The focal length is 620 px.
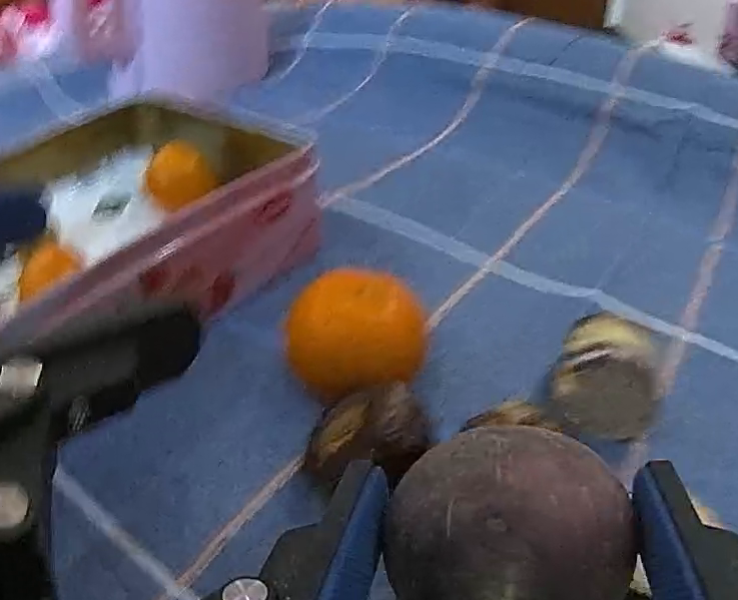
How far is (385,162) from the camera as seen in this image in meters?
0.34

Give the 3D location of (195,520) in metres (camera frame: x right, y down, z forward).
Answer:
(-0.052, 0.061, 0.163)

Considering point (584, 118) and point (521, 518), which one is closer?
point (521, 518)

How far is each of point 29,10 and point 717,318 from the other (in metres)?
2.80

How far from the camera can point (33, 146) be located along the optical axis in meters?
0.28

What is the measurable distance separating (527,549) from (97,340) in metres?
0.08

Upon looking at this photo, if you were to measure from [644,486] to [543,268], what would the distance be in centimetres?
16.8

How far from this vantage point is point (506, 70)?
0.38m

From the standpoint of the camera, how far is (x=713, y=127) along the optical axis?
0.31 metres

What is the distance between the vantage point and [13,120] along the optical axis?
1.373ft

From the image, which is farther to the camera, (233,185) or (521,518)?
(233,185)

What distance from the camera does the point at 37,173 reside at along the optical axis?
0.955ft

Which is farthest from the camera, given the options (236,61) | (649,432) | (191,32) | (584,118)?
(236,61)

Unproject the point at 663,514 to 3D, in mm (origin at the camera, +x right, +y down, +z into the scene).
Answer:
(47, 36, 89)

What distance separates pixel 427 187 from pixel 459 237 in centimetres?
5.1

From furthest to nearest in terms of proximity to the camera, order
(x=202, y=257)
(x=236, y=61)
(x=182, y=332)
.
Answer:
(x=236, y=61) > (x=202, y=257) > (x=182, y=332)

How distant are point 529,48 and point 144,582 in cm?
37.4

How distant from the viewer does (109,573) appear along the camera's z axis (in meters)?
0.15

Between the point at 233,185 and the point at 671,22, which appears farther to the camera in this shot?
the point at 671,22

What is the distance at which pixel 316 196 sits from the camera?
258 millimetres

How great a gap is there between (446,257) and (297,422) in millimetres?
107

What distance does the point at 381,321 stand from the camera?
185 millimetres

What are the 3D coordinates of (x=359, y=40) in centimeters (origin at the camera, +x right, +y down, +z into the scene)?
(-1.4, -20.0, 44.9)
